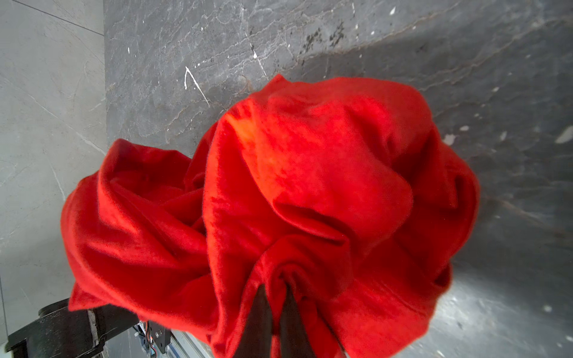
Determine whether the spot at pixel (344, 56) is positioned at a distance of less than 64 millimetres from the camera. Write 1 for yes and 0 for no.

0

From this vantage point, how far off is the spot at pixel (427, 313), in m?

0.098 metres

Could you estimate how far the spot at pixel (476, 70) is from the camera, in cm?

9.7 centimetres

